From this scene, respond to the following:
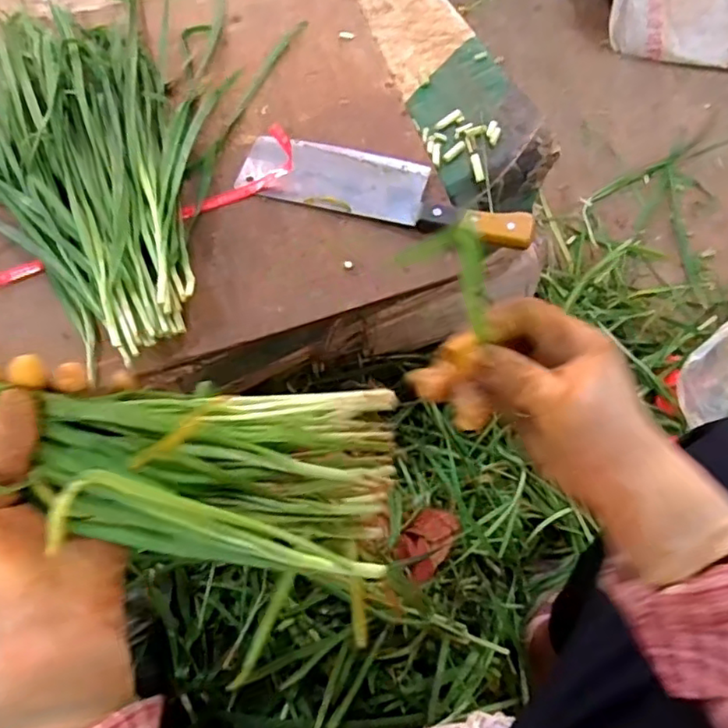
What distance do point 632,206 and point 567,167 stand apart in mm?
122

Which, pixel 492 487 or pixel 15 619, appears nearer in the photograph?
pixel 15 619

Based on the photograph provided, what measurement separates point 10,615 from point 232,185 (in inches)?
15.75

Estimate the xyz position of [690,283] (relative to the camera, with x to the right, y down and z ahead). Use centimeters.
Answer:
(50.1, -12.4, 92.7)

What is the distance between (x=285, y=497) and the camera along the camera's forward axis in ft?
1.018

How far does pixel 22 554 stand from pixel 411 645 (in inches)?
14.97

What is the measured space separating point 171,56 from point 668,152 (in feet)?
2.644

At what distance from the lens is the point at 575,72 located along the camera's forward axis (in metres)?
1.059

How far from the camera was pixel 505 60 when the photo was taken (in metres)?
1.092

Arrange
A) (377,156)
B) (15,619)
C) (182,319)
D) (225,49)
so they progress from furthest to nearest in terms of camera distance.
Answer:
(225,49), (377,156), (182,319), (15,619)

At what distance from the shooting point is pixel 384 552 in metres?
0.555

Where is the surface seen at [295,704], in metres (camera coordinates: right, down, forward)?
(-0.059, 0.290, 0.515)

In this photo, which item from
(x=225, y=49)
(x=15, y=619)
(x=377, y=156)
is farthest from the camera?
(x=225, y=49)

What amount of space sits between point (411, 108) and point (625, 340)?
46.9 cm

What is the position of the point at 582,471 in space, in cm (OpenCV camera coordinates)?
(11.4, 5.6, 31.4)

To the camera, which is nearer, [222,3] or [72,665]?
[72,665]

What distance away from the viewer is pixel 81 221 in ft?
1.649

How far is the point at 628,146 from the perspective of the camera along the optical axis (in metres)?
1.000

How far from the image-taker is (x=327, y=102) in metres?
0.586

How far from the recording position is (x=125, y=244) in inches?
19.67

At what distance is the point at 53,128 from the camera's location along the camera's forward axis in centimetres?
55.7

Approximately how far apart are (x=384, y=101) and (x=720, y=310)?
63.1 centimetres
